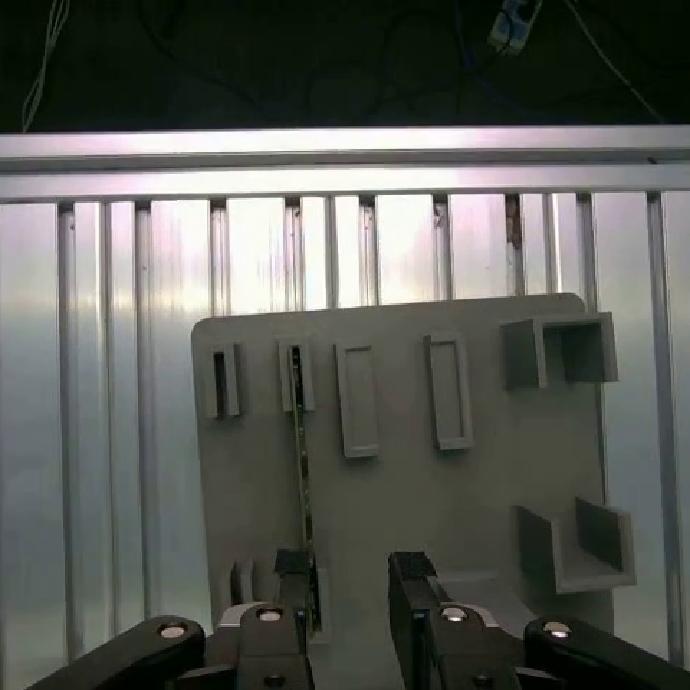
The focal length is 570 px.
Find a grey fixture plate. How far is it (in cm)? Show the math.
Pixel: (421, 467)
Edge pixels: (204, 510), (603, 478)
Size in pixels = sqrt((603 - 204)**2 + (510 - 478)**2) = 400 px
Physical size ~ 20.7 cm
Depth = focal length * physical size / size in pixels = 570 * 20.7 / 400 = 29.5 cm
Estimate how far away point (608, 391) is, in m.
0.30
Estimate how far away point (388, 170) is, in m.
0.31
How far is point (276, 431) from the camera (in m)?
0.29
